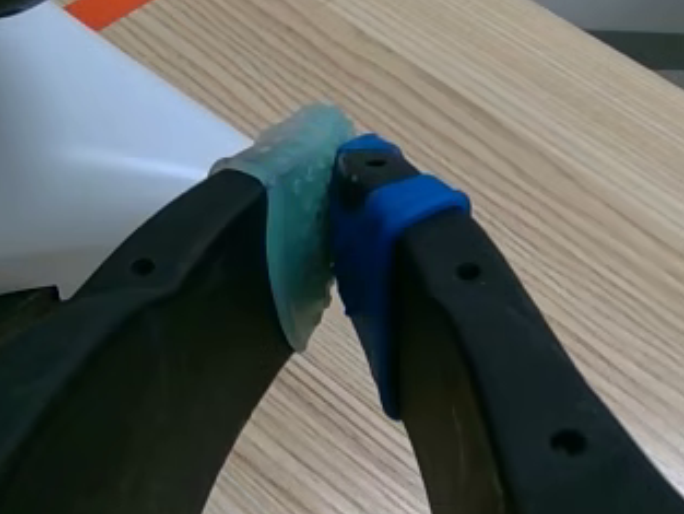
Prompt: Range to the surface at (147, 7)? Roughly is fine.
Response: 348 millimeters

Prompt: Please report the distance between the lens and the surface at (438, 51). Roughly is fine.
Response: 350 millimeters

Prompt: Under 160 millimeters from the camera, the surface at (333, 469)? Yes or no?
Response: no

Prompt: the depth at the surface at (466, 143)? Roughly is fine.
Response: 323 millimeters

